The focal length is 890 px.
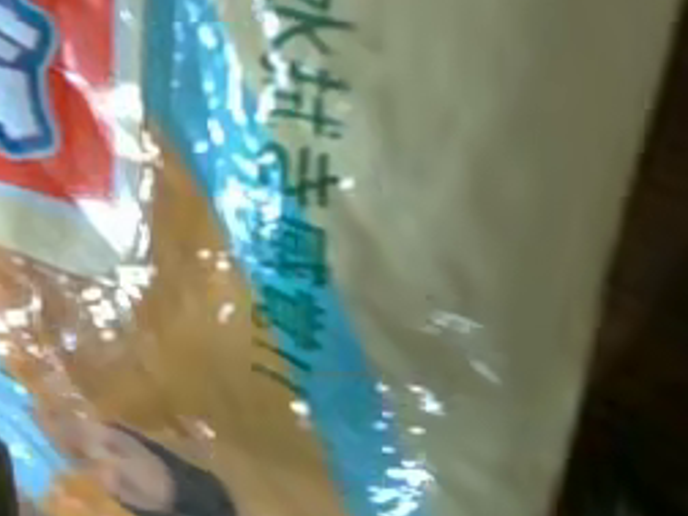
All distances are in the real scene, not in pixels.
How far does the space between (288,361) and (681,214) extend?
38 mm

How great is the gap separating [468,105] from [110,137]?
3.4cm

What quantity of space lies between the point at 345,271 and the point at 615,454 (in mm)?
39

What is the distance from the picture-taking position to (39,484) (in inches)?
4.43

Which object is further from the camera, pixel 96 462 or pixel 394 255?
pixel 96 462

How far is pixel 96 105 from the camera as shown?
7.7 cm

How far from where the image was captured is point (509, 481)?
76mm

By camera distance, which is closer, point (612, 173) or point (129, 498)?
point (612, 173)

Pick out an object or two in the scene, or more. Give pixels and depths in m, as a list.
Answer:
- packet [244, 83]: 0.068 m

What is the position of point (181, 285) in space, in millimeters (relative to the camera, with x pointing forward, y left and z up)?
(82, 15, -2)

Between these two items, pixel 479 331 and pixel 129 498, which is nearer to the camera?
pixel 479 331

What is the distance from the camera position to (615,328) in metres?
0.091

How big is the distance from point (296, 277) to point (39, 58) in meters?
0.031

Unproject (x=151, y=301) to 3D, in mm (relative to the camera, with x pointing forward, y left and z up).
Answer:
(85, 18, -4)

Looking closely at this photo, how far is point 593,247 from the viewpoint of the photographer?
6.8cm

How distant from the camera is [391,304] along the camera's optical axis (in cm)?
7.1

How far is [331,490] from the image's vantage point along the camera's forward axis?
85 mm

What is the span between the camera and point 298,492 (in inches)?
3.45
